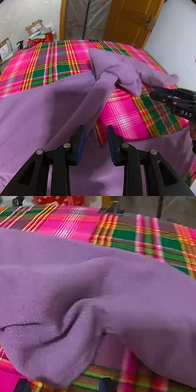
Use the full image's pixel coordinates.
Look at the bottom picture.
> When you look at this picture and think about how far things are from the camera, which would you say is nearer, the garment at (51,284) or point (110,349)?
The garment at (51,284)
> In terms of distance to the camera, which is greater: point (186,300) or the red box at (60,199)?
The red box at (60,199)
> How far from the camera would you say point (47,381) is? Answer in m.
0.124 m
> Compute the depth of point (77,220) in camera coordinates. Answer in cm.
34.6 cm
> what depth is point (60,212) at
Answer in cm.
37.9 cm
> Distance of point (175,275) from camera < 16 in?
Yes
